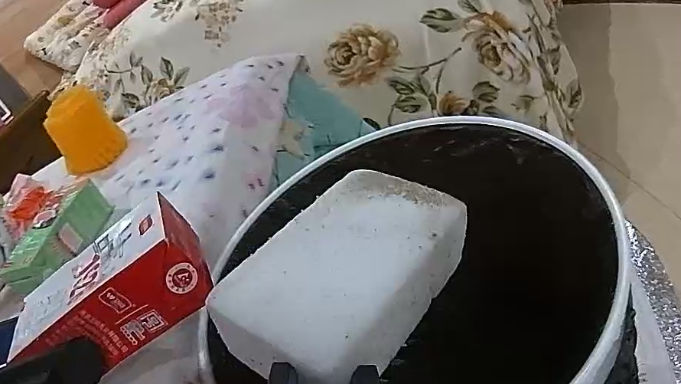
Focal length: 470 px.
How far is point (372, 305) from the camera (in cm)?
12.2
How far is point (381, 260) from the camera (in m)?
0.132
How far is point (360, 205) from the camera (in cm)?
15.1
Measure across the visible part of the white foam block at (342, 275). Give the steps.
Actual size: about 5.1 cm
Edge pixels: (279, 230), (414, 326)
Size in pixels = sqrt((414 - 279)^2 + (326 - 230)^2) = 166 px
